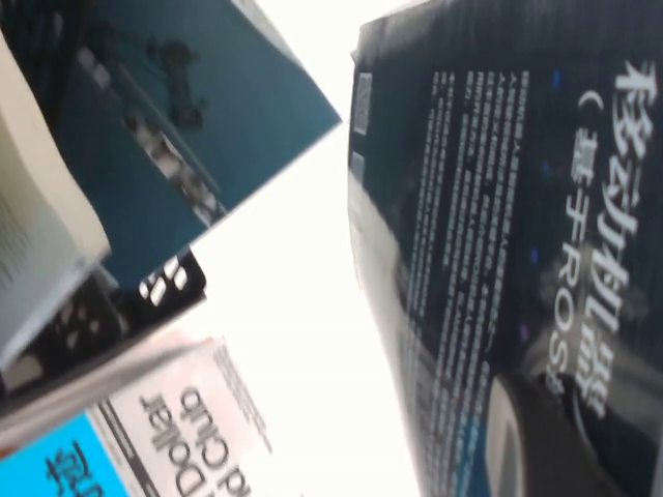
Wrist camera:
Give an estimate of the distance between the spot at pixel column 121, row 462 and the spot at pixel column 545, row 287. I need it in inches.
=> 14.2 inches.
Give an estimate of the distance between the book located at column 517, row 207 and the spot at pixel column 522, row 479. I need it in inches.
=> 2.9 inches.
Give an estimate of the distance between the spot at pixel column 277, row 294 and the spot at pixel column 621, row 217. I need it in inches.
=> 23.7 inches.
